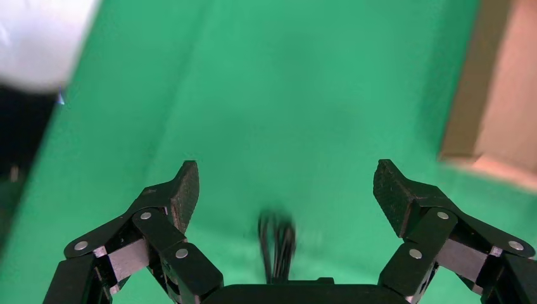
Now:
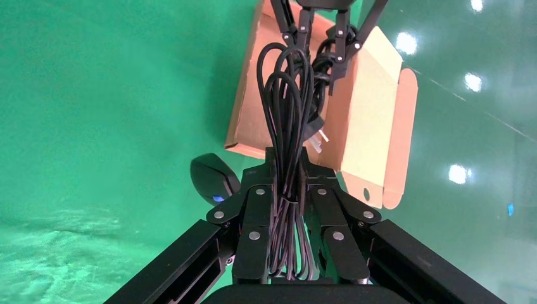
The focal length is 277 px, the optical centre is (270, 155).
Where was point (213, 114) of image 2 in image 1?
[428, 99]
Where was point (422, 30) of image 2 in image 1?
out of view
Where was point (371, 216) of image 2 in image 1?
on the gripper
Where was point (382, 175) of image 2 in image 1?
out of view
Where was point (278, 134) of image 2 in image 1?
moved
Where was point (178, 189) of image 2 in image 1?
hidden
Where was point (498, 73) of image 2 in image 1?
out of view
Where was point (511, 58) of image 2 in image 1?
out of view
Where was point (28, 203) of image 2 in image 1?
[238, 203]
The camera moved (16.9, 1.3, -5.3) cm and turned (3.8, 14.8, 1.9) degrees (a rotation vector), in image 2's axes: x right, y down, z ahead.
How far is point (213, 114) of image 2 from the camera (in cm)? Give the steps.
Match in image 1: (428, 99)
Lens distortion: small
With the camera's turn undone = (428, 99) rotated by (-3.8, -14.8, -1.9) degrees = (341, 119)
Parallax in x = 341 - 213 = 128 px
Pixels from centre = 341 - 270 = 71 px
Depth = (focal length * move right - pixels from centre * move ahead) / parallax = (277 * 16.9 - 71 * (-5.3)) / 128 = (4681.3 - (-376.3)) / 128 = 5057.6 / 128 = 39.5 cm
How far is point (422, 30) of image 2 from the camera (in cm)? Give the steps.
Match in image 1: out of view, so can't triangulate
Depth ~ 62.3 cm
